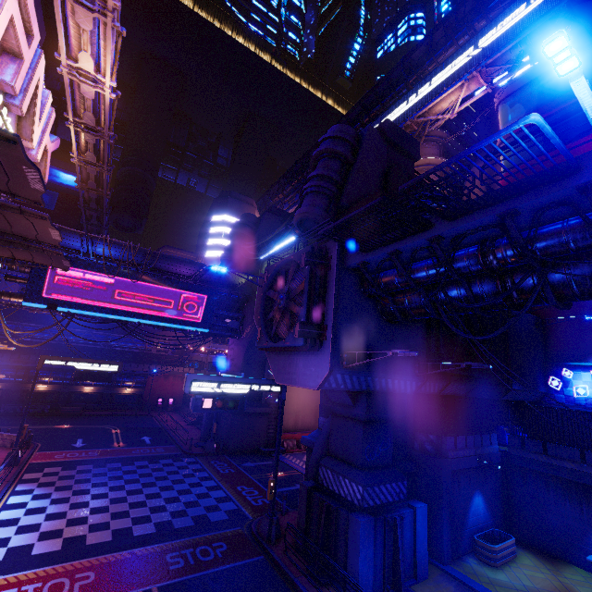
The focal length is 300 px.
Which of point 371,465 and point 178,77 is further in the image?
point 178,77

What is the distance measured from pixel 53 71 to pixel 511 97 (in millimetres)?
85314

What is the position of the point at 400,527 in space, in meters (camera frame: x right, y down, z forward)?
(4.24, 9.36, 11.95)

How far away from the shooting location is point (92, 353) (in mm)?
43500

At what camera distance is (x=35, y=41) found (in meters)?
13.0

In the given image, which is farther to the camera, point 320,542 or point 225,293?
point 225,293

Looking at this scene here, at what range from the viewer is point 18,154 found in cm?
770

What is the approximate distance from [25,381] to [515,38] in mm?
66762

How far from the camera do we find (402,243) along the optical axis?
9812 mm

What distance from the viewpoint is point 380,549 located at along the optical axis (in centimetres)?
1134

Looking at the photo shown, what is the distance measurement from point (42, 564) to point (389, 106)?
53111mm

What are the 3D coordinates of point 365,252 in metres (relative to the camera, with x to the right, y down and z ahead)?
(2.65, -1.67, 11.23)

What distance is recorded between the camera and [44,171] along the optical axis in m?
18.6

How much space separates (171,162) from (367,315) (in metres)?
81.8

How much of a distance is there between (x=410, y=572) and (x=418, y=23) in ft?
368

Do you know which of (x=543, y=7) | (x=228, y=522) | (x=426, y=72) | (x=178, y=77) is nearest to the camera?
(x=228, y=522)

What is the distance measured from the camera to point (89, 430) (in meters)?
31.1

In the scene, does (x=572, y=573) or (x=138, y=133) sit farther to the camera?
(x=138, y=133)

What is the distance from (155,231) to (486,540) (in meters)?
85.1

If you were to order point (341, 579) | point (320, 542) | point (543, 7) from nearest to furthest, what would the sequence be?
point (341, 579) < point (320, 542) < point (543, 7)

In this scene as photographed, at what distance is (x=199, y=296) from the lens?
28.4 meters

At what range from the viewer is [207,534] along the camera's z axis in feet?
46.9

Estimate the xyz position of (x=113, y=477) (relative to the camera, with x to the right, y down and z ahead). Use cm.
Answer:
(-1222, 1216, 1980)
